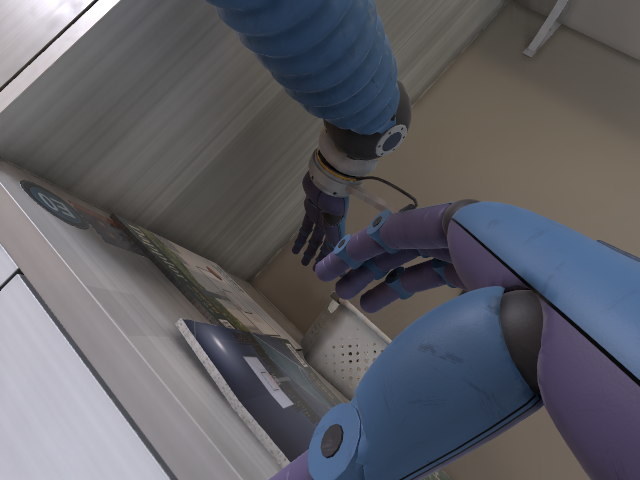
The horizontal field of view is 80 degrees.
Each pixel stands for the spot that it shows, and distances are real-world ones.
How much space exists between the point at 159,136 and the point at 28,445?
303mm

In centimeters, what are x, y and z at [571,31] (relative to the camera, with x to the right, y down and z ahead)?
(59.5, -49.3, 89.9)

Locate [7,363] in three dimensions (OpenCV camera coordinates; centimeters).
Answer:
(-18.8, 7.4, 22.8)

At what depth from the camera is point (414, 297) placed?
2.586 ft

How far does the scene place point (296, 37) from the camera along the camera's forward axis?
0.722ft

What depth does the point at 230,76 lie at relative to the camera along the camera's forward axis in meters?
0.434

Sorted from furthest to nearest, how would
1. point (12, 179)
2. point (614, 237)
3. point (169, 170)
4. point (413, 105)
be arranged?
point (413, 105), point (614, 237), point (169, 170), point (12, 179)

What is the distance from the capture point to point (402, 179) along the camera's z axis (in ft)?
2.843

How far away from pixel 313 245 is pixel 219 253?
19.7 cm

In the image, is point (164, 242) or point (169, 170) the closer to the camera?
point (169, 170)

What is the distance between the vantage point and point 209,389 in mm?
244

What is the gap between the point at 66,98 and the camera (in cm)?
31.7

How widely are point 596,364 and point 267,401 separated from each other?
0.258 metres

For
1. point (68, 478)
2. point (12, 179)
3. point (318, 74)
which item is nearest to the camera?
point (68, 478)

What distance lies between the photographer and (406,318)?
77.9 centimetres

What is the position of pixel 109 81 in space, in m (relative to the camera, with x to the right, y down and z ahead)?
(-0.185, -0.140, 0.334)

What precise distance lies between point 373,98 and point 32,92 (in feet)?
0.870

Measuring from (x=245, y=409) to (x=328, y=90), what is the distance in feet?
0.735

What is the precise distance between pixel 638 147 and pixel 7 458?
1.073 metres

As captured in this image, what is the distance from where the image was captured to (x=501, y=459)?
2.240 feet

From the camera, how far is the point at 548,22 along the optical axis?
85.8 centimetres

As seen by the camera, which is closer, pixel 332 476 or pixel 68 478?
pixel 332 476

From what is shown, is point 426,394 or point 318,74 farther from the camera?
point 318,74
